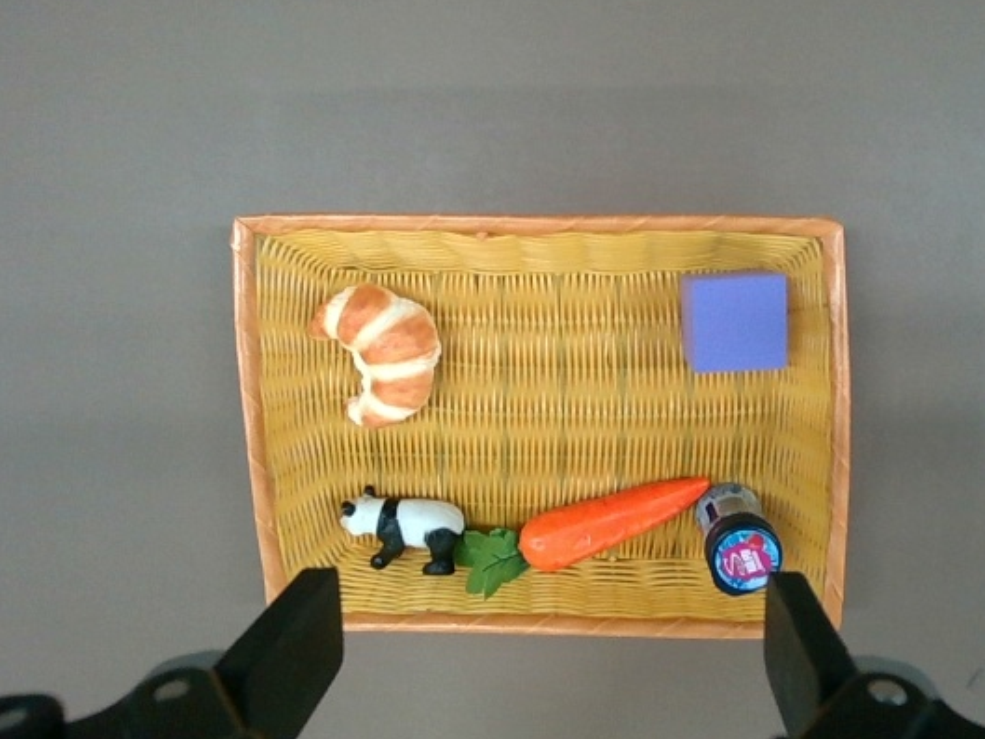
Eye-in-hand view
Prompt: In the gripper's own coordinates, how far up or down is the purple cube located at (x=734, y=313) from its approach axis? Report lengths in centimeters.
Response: Shift 5.4 centimeters up.

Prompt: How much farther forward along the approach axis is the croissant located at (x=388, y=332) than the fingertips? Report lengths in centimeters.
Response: Roughly 32.0 centimeters.

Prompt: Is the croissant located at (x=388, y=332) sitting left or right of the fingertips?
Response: Looks like left.

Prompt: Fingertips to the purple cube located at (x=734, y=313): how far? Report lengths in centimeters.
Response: About 32.2 centimeters straight-line.

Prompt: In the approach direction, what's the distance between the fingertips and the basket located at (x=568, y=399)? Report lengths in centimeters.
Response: 36.9 centimeters from the fingertips.

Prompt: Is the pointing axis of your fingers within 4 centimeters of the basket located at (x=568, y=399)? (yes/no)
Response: Yes

